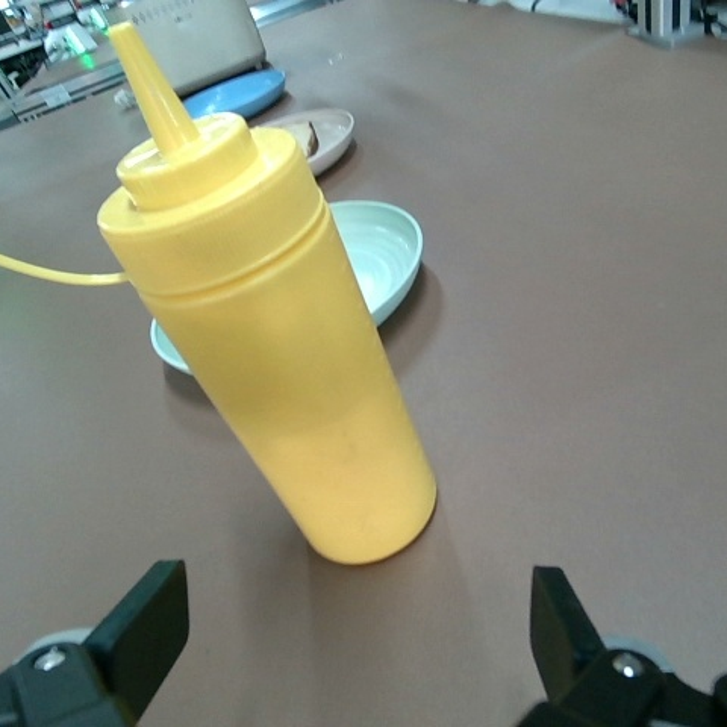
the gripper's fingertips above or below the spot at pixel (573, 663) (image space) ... above
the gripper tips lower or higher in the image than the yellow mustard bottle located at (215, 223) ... lower
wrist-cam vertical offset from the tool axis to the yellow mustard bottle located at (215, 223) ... 96 mm up
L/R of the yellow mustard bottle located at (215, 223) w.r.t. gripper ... left
